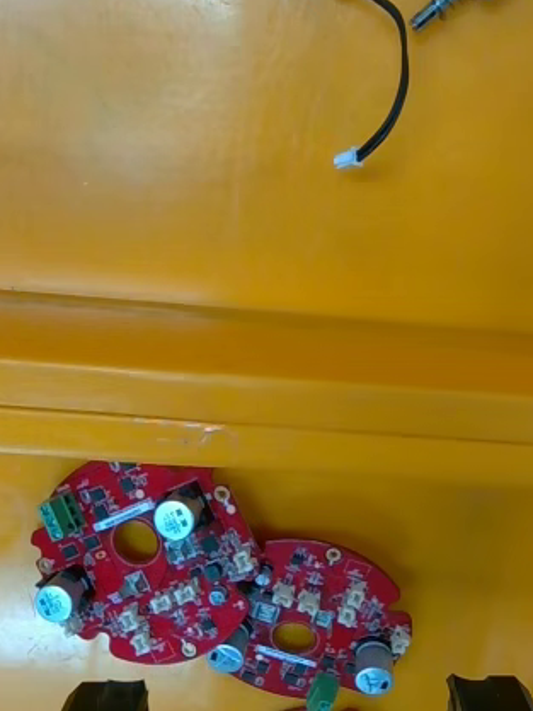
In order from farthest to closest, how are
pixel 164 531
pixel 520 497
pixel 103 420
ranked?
pixel 520 497 → pixel 164 531 → pixel 103 420

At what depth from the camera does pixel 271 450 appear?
20.2 cm

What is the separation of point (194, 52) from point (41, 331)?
0.351 feet

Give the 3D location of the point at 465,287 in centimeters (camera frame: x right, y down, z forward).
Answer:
(7.5, -2.6, 25.1)

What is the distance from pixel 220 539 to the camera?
262 millimetres

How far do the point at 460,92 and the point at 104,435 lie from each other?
16.6 cm

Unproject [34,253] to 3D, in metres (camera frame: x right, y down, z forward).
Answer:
(-0.085, -0.037, 0.251)

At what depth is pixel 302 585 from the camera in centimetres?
27.2

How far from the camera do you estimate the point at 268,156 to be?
240 mm

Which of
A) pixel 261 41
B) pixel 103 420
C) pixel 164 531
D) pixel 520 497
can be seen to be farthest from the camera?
pixel 520 497

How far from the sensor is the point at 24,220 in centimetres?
24.8

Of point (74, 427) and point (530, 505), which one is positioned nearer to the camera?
point (74, 427)

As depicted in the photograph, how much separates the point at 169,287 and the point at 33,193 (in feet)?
0.19

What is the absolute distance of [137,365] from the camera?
0.20 meters

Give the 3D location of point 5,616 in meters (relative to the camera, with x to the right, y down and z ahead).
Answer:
(-0.115, 0.115, 0.295)

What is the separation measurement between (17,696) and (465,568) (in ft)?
0.70

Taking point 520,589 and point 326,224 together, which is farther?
point 520,589

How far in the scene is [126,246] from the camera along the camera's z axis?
25.0cm

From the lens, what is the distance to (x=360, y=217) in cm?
24.5

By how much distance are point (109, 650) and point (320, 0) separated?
26.1cm

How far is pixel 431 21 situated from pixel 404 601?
0.749ft

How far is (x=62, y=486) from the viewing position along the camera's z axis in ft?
0.89

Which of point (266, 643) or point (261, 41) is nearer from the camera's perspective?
point (261, 41)
